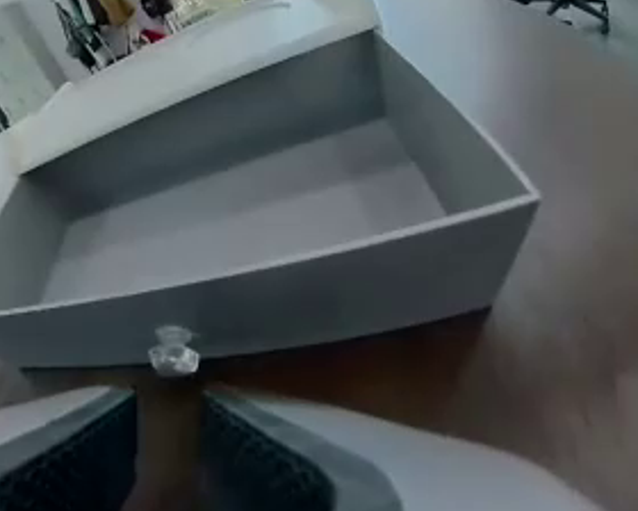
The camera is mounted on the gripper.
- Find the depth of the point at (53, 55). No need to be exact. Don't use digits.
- ten feet
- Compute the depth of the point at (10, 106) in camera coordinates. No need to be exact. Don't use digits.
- nine feet
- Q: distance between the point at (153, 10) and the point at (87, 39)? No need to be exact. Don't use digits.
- three feet
